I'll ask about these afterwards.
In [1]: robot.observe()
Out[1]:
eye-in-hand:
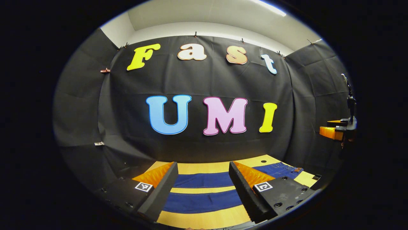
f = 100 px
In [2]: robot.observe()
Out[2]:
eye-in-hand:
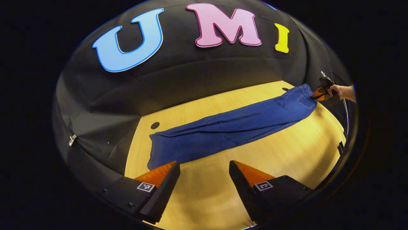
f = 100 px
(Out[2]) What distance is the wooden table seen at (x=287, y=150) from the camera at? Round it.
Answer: 10 in.
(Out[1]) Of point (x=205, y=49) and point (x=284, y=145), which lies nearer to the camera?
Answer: Point (x=205, y=49).
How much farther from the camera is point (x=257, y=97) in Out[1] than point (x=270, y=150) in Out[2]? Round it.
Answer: 20 in.
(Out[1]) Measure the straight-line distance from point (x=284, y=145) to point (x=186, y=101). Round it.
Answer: 44 in.
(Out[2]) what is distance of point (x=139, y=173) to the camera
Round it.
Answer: 10 in.
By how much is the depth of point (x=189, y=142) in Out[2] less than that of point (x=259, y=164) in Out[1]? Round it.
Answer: 13 in.
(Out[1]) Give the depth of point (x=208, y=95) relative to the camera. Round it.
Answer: 28 in.
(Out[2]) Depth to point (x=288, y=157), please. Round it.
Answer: 9 in.
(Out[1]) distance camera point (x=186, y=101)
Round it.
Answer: 27 in.
